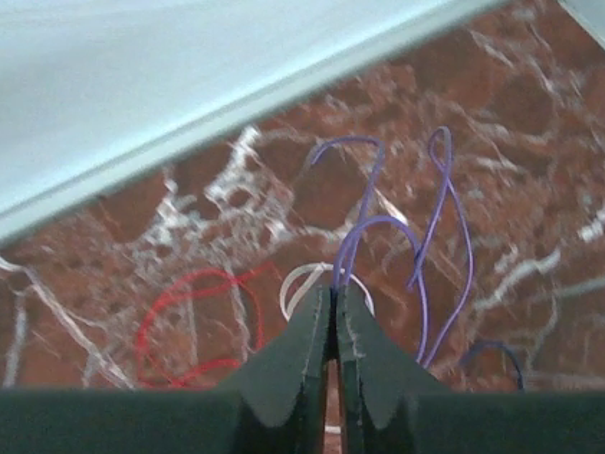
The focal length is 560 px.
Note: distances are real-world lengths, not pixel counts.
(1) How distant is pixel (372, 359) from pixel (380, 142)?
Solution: Approximately 19.6 inches.
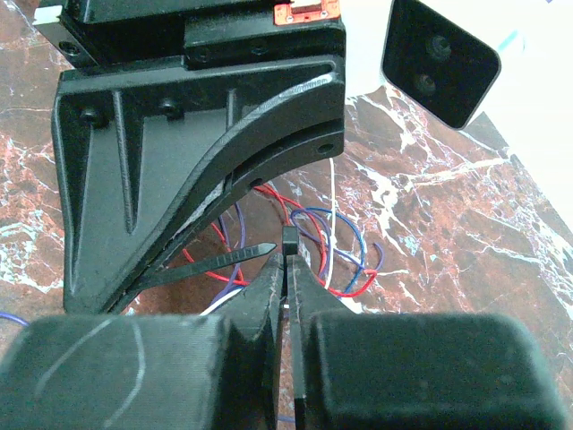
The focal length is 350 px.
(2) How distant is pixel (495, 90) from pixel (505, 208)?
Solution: Approximately 13.1 inches.
